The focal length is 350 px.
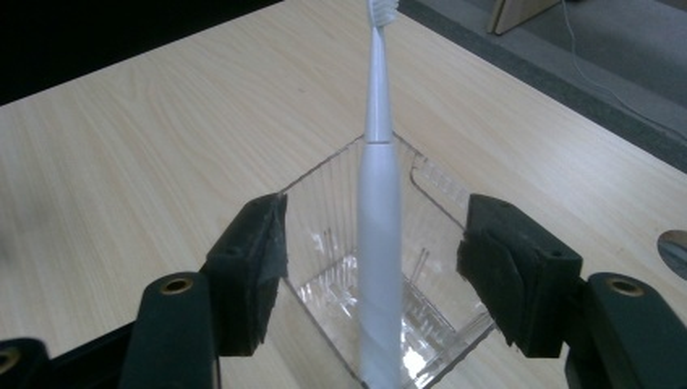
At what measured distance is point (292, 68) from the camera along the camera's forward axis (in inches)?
16.47

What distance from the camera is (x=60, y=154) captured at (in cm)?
34.4

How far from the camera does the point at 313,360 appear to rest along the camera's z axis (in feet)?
0.762

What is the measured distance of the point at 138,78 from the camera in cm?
41.3

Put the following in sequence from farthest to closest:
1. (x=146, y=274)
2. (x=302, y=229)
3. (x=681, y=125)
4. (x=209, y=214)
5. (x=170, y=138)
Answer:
(x=681, y=125) → (x=170, y=138) → (x=209, y=214) → (x=146, y=274) → (x=302, y=229)

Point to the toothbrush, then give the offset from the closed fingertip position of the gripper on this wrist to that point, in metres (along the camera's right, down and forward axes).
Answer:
(376, 162), offset (0.008, -0.022, 0.065)

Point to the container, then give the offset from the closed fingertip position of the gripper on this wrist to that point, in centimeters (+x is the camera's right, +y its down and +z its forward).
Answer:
(324,211), offset (-2.0, 0.4, 10.3)

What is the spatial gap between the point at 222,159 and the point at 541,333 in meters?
0.314

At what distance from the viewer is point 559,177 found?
1.046ft

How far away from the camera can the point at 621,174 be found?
0.321m

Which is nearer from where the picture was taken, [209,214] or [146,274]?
[146,274]

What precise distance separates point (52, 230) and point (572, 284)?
36.6 cm

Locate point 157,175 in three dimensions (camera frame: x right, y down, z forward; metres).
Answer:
(-0.172, -0.017, 0.326)

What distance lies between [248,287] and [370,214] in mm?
114

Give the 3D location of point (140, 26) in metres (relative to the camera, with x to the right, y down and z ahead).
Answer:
(-0.295, -0.244, 0.508)

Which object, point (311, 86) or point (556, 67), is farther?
point (556, 67)

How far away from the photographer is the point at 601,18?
1596 mm

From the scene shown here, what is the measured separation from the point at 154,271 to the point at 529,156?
342 mm

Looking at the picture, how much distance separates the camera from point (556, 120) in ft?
1.188
